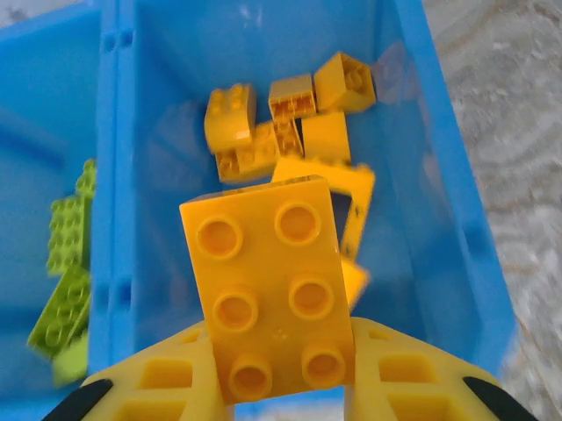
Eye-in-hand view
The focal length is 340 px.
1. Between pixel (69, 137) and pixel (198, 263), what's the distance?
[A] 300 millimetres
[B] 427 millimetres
[A]
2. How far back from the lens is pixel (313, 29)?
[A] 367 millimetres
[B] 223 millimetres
[B]
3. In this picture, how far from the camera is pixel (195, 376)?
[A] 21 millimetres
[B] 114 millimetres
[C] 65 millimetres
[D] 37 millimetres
[C]
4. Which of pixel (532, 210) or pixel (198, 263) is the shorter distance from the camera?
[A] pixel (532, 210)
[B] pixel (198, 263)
[B]
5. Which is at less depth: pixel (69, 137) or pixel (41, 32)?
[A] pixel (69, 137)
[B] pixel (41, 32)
[B]
